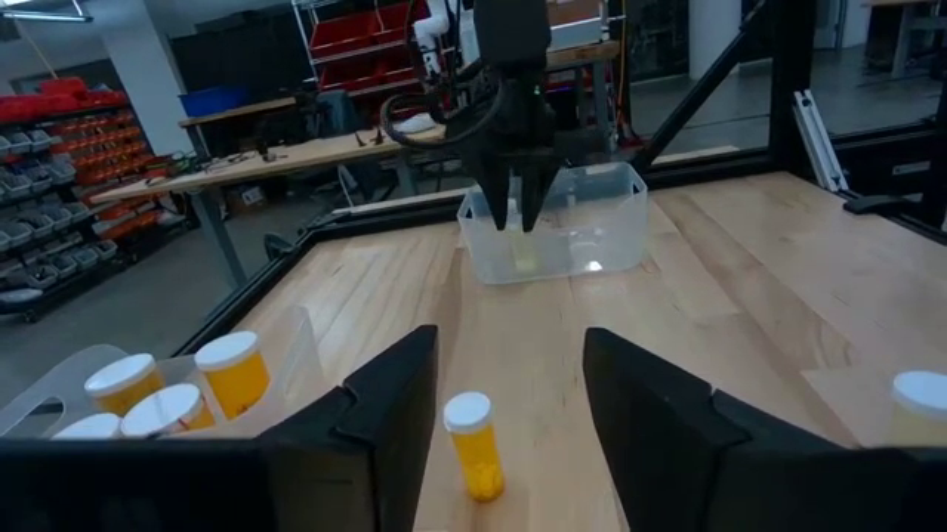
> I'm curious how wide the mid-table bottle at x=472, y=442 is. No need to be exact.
1 inch
